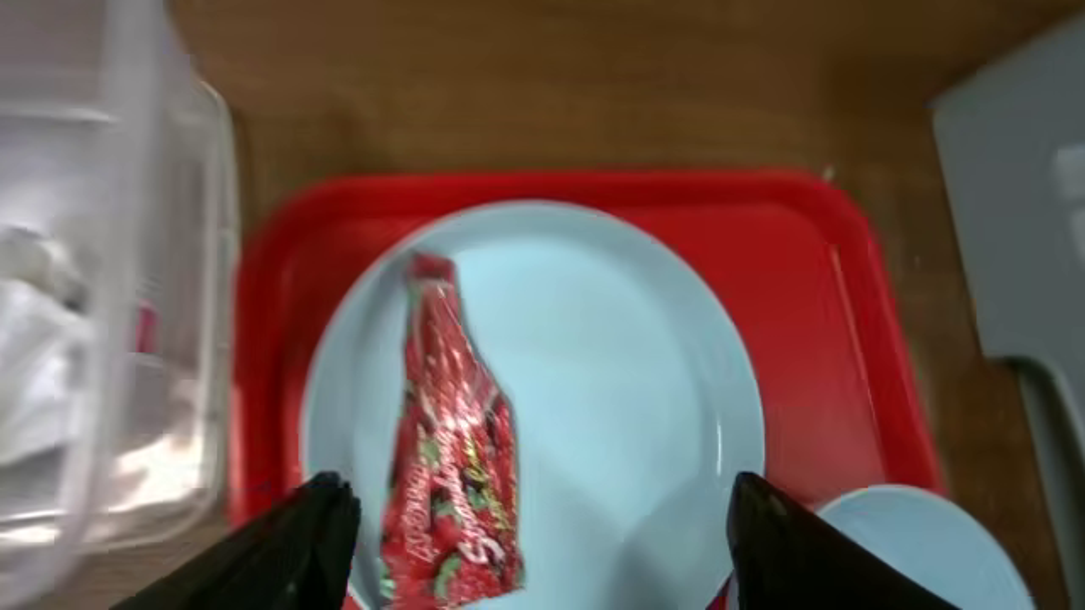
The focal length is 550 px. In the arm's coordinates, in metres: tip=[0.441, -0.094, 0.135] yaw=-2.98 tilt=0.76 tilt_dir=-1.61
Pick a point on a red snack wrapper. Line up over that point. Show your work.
Red snack wrapper: at (450, 549)
Going straight down, the gripper lands at: (476, 483)
Offset right in the picture ~ -0.009 m
Offset up in the picture ~ -0.025 m
Picture right, in the arm's axes = (cos(yaw), sin(yaw)) = (cos(-2.98), sin(-2.98)) = (-0.987, -0.161)
Picture up, in the arm's axes = (-sin(yaw), cos(yaw)) = (0.161, -0.987)
Move = offset right * picture right + offset up * picture up = -0.009 * (-0.987, -0.161) + (-0.025) * (0.161, -0.987) = (0.005, 0.026) m
Target = tip + move = (0.441, -0.094) + (0.005, 0.026) = (0.446, -0.068) m
Distance to move = sqrt(0.005**2 + 0.026**2) = 0.026 m
Lined up before the move (within 0.02 m)? 0.026 >= 0.02, so no
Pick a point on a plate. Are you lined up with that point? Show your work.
Plate: at (600, 327)
Going straight down, the gripper lands at: (476, 483)
Offset right in the picture ~ 0.054 m
Offset up in the picture ~ 0.067 m
Picture right, in the arm's axes = (cos(yaw), sin(yaw)) = (cos(-2.98), sin(-2.98)) = (-0.987, -0.161)
Picture up, in the arm's axes = (-sin(yaw), cos(yaw)) = (0.161, -0.987)
Move = offset right * picture right + offset up * picture up = 0.054 * (-0.987, -0.161) + 0.067 * (0.161, -0.987) = (-0.043, -0.075) m
Target = tip + move = (0.441, -0.094) + (-0.043, -0.075) = (0.398, -0.169) m
Distance to move = sqrt((-0.043)**2 + (-0.075)**2) = 0.086 m
Lined up (within 0.02 m)? 0.086 >= 0.02, so no
